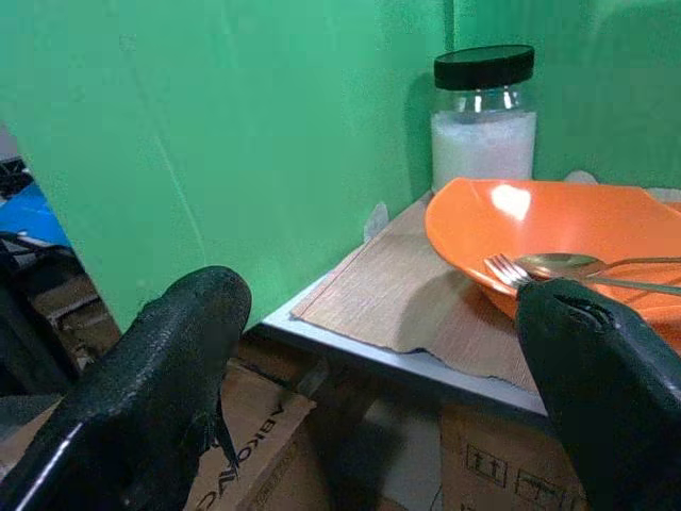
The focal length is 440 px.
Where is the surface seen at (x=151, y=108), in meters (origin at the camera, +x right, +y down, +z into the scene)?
(-0.123, -0.096, 0.274)

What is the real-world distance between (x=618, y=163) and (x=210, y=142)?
42.9 centimetres

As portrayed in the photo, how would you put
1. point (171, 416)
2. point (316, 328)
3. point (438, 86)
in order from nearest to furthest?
1. point (171, 416)
2. point (316, 328)
3. point (438, 86)

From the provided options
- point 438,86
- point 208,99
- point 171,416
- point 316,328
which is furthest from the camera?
point 438,86

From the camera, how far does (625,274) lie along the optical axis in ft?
1.022

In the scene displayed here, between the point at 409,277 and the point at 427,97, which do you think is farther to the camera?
the point at 427,97

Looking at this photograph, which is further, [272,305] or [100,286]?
[272,305]

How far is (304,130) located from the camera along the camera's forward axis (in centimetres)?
37.0

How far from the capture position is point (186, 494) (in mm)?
73

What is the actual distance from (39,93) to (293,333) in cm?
22.9

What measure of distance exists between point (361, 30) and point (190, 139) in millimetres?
203

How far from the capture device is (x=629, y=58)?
1.403 ft

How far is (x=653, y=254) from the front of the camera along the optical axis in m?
0.307

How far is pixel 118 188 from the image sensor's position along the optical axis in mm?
271

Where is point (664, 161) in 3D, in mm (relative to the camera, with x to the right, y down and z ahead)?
(334, -102, 451)

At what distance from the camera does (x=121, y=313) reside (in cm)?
29.1

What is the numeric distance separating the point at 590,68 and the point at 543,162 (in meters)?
0.107

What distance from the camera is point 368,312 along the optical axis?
0.357 metres

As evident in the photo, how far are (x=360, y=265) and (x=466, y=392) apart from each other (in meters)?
0.171

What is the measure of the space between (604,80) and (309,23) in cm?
31.3

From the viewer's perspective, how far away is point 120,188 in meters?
0.272

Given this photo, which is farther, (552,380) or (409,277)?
(409,277)

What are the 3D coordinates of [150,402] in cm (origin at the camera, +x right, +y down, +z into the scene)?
(-2.8, 2.1, 6.2)
